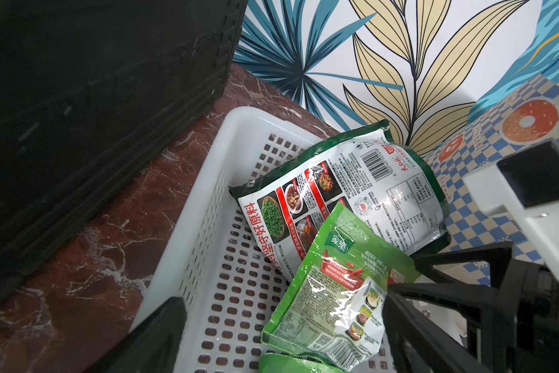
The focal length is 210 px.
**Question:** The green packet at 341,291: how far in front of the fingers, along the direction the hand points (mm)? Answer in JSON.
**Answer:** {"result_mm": 75}

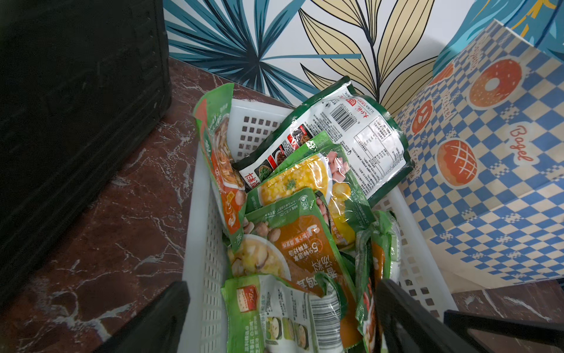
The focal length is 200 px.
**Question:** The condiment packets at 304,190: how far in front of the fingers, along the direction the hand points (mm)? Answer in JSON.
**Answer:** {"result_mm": 144}

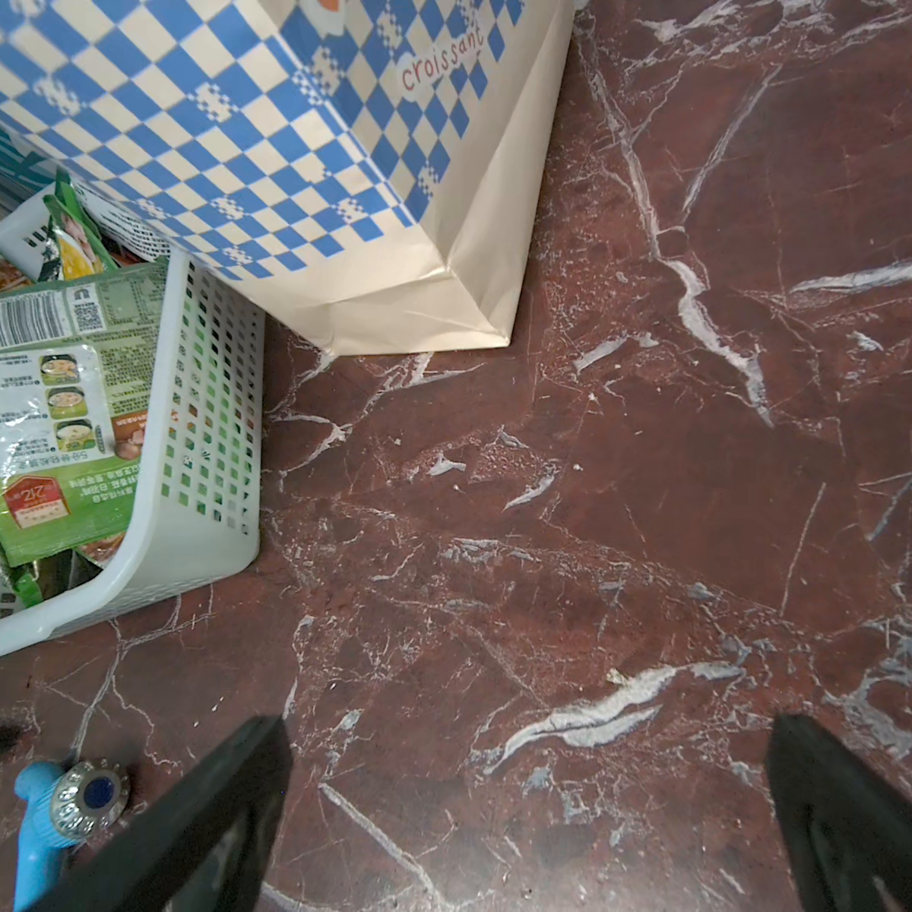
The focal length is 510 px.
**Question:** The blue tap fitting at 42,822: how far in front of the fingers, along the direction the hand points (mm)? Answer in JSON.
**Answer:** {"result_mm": 106}

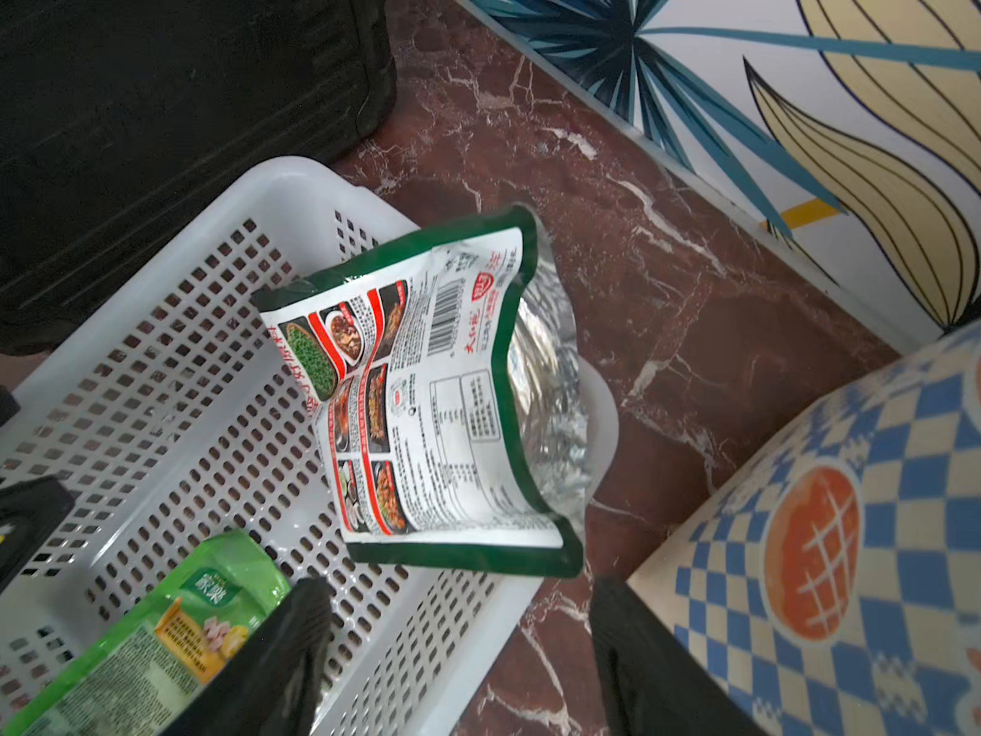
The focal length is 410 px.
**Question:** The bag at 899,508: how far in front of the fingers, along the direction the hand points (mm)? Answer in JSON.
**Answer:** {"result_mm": 20}

